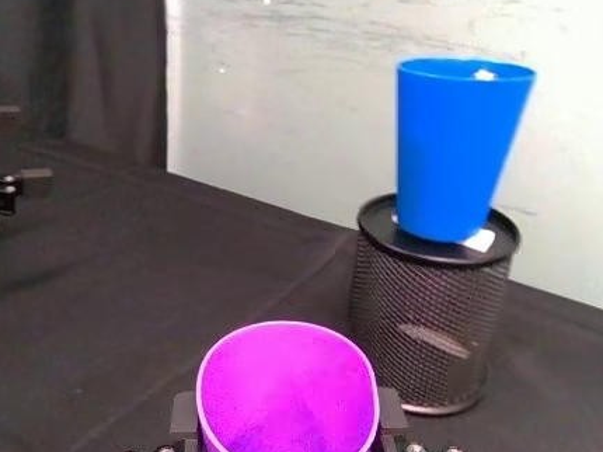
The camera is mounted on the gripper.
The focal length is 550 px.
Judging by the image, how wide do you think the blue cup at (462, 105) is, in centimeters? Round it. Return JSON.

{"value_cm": 5}

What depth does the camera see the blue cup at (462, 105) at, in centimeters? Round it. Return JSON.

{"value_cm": 24}

